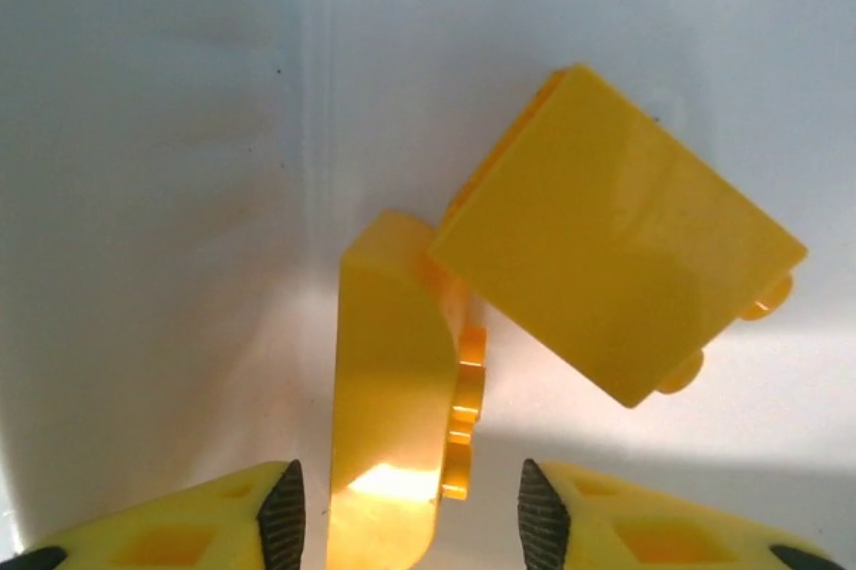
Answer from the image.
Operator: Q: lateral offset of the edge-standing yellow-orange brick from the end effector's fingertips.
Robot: 0.3 cm left
